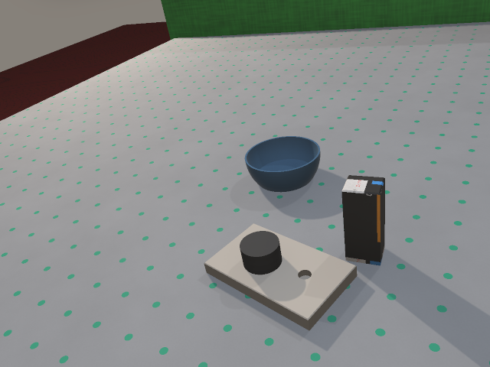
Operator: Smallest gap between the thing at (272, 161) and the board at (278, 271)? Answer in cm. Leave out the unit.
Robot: 4.7
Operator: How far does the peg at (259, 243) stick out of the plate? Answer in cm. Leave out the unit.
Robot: 1.4
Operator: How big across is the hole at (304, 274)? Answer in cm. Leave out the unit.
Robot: 0.8
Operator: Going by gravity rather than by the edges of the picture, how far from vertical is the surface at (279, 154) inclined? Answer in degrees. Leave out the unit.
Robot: 23
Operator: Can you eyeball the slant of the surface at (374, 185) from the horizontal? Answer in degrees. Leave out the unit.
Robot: 0
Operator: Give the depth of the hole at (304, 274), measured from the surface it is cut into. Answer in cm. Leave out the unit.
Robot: 0.4
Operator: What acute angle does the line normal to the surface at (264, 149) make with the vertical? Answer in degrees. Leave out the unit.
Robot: 81
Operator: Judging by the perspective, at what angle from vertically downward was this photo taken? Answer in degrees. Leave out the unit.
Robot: 59
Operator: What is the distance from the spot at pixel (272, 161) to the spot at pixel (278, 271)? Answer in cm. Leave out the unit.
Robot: 14.7
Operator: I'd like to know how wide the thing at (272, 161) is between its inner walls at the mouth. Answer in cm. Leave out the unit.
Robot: 5.9
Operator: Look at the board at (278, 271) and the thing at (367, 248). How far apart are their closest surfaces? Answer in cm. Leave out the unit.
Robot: 0.7
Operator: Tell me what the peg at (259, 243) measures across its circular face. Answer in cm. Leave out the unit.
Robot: 2.4
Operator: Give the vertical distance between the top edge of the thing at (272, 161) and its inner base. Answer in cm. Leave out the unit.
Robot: 1.9
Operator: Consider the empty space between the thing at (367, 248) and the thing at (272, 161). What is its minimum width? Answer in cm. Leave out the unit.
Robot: 7.2
